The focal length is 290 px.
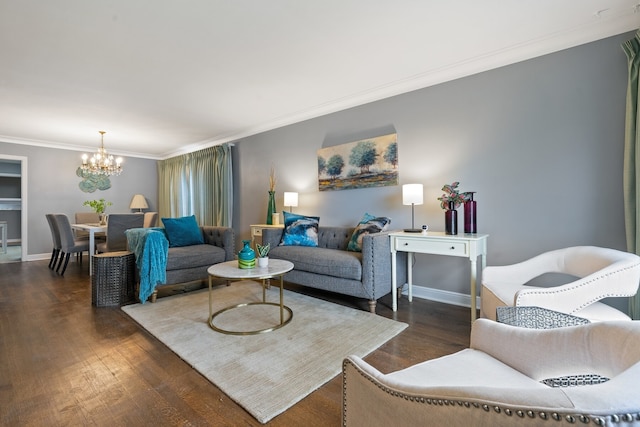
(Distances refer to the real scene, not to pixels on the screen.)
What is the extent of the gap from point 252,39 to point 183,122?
2.71 metres

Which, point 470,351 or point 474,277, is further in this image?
point 474,277

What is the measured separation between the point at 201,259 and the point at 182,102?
2035 millimetres

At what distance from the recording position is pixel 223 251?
3715 millimetres

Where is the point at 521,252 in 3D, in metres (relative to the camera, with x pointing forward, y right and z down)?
(2.61, 1.82, 0.35)

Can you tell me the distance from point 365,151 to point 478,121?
1.25m

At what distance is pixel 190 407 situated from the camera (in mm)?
1442

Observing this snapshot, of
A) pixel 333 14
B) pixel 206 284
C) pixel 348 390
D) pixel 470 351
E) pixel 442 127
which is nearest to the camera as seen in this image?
pixel 348 390

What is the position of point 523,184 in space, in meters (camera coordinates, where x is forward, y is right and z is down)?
(2.58, 1.81, -0.26)

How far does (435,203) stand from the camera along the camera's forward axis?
10.1 feet

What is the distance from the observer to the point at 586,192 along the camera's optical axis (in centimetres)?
231

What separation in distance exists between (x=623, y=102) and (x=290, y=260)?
3.11 m

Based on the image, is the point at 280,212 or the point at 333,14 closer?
the point at 333,14

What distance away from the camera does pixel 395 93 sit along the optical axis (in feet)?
10.9

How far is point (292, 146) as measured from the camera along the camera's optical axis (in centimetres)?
443

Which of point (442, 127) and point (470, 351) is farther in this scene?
point (442, 127)

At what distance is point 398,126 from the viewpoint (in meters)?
3.33

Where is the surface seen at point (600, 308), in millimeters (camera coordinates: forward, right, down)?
(1634, 1586, 537)

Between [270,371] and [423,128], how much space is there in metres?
2.74

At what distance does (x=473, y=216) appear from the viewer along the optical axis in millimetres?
2643

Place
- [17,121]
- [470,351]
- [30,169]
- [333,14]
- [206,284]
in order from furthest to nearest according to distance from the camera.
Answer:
[30,169]
[17,121]
[206,284]
[333,14]
[470,351]

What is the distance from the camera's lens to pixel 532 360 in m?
0.95

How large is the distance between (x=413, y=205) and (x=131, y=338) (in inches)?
112
